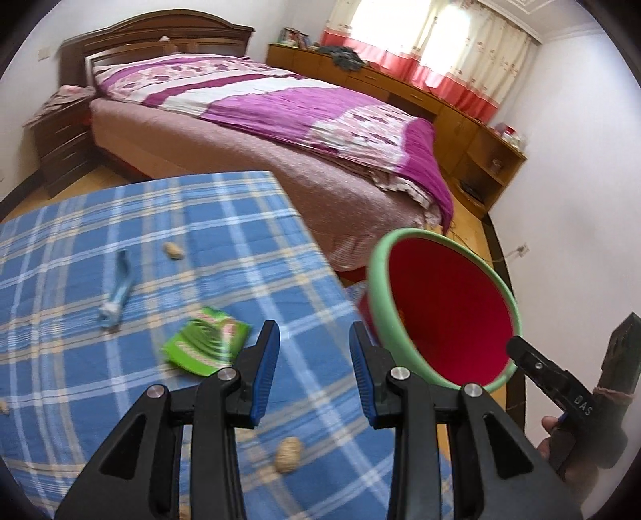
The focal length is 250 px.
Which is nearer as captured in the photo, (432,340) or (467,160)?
(432,340)

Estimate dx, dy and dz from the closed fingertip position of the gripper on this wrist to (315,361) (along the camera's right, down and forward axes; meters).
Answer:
(-0.002, 0.049, 0.071)

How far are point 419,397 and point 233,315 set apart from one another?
0.178 metres

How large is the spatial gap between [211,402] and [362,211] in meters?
0.626

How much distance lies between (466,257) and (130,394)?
452mm

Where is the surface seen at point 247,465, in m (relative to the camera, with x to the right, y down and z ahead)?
(-0.051, 0.145, 0.128)

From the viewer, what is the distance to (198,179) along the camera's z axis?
0.318m

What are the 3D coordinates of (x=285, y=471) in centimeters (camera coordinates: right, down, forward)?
(-2.3, 14.8, 12.9)

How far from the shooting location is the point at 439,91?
2.205 m

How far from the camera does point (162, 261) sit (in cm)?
21.7

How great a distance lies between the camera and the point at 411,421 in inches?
2.19

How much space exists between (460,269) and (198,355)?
381 millimetres

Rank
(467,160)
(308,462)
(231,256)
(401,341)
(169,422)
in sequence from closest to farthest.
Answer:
(169,422)
(308,462)
(401,341)
(231,256)
(467,160)

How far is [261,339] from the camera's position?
0.338 ft

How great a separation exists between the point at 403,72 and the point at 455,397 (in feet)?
10.879

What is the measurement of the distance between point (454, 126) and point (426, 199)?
2.309 meters

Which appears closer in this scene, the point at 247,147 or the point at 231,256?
the point at 231,256

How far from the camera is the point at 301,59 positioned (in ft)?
7.419

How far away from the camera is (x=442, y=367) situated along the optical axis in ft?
1.230

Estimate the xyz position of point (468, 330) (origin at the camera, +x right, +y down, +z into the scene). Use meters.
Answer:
(0.255, 0.111, 0.351)

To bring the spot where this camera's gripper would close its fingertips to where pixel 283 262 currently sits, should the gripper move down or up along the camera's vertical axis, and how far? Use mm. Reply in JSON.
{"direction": "up", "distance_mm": 37}

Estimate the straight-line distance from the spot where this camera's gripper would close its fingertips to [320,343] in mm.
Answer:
91

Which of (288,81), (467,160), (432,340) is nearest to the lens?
(432,340)

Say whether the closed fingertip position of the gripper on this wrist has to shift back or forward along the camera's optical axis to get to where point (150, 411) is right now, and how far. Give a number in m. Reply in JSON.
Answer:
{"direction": "back", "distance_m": 0.077}

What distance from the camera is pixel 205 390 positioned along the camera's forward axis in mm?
67

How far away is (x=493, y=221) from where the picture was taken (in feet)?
5.836

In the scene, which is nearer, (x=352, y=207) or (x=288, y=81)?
(x=352, y=207)
